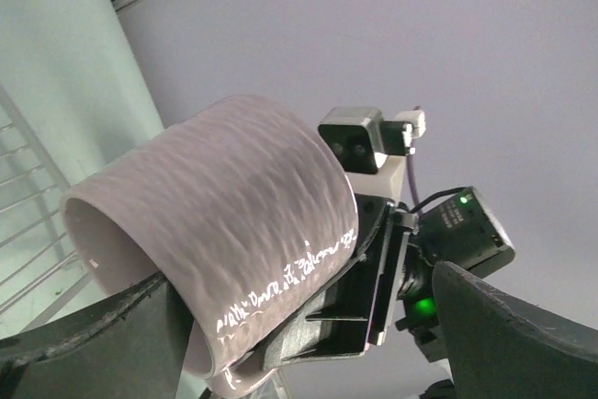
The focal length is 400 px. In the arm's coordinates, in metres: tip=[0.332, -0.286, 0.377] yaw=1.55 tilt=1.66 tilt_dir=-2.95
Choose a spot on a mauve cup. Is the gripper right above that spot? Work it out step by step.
Mauve cup: pixel (220, 209)
Where the gripper would land: (301, 274)
Gap right in the picture: about -0.039 m
Gap up in the picture: about -0.002 m
Picture right, in the arm's axes = (cos(yaw), sin(yaw)) = (cos(1.55), sin(1.55)) = (0.021, 1.000)
Picture up, in the arm's axes = (-sin(yaw), cos(yaw)) = (-1.000, 0.021)
Move = gap right * picture right + gap up * picture up = -0.039 * (0.021, 1.000) + (-0.002) * (-1.000, 0.021) = (0.001, -0.039) m
Goal = tip + move = (0.332, -0.286) + (0.001, -0.039) = (0.333, -0.325) m
Distance to move = sqrt(0.001^2 + (-0.039)^2) = 0.039 m
Lined up (within 0.02 m)? 0.039 >= 0.02, so no
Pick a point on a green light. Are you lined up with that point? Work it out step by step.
Green light: pixel (420, 307)
Where the gripper would land: (301, 274)
Gap right in the picture: about 0.182 m
Gap up in the picture: about 0.119 m, ignoring height (the point only appears below the landing spot because of the viewpoint)
Picture right, in the arm's axes = (cos(yaw), sin(yaw)) = (cos(1.55), sin(1.55)) = (0.021, 1.000)
Picture up, in the arm's axes = (-sin(yaw), cos(yaw)) = (-1.000, 0.021)
Move = gap right * picture right + gap up * picture up = 0.182 * (0.021, 1.000) + 0.119 * (-1.000, 0.021) = (-0.115, 0.184) m
Goal = tip + move = (0.332, -0.286) + (-0.115, 0.184) = (0.217, -0.102) m
Distance to move = sqrt((-0.115)^2 + 0.184^2) = 0.217 m
Lined up (within 0.02 m)? 0.217 >= 0.02, so no
